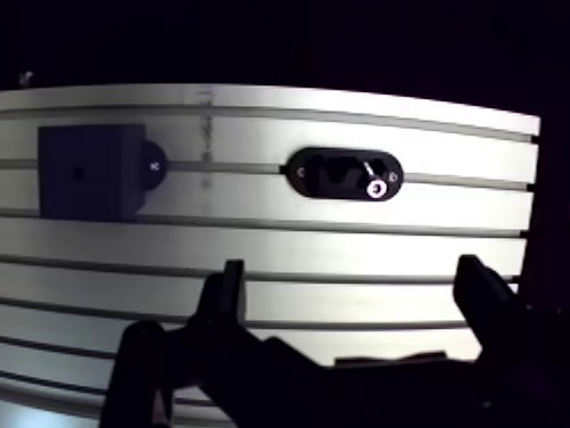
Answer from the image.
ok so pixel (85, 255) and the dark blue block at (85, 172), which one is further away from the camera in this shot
pixel (85, 255)
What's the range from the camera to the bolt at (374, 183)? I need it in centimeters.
34.5 cm
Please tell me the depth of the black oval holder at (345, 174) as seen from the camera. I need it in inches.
14.0 in
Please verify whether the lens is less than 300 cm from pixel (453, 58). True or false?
true
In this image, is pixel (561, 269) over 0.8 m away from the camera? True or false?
true
